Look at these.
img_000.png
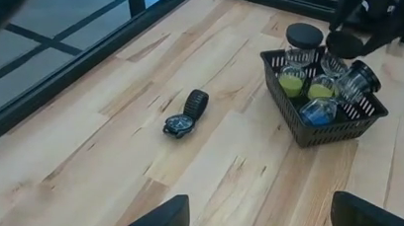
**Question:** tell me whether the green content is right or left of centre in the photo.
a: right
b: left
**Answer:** a

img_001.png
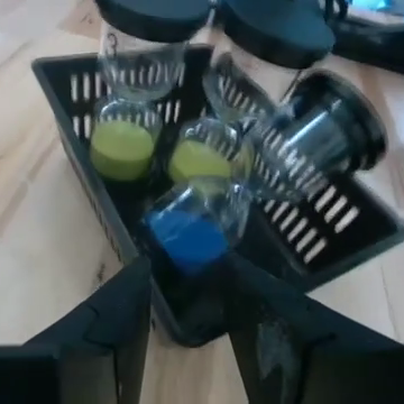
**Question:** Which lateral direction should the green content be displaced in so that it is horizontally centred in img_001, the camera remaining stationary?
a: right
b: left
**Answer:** a

